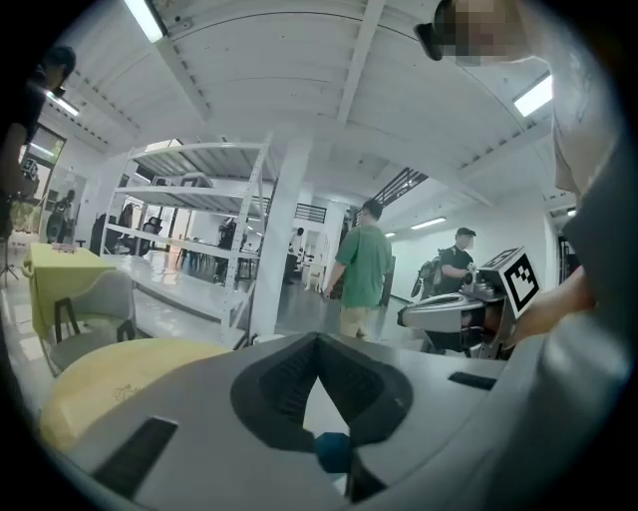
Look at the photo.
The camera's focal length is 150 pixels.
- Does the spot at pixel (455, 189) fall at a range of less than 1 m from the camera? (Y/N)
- N
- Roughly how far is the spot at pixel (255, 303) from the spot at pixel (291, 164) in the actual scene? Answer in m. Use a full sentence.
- The straight-line distance between the spot at pixel (255, 303) and the spot at pixel (291, 164) is 1.50 m.
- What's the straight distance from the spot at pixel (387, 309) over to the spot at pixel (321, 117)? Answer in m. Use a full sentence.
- The spot at pixel (387, 309) and the spot at pixel (321, 117) are 3.80 m apart.
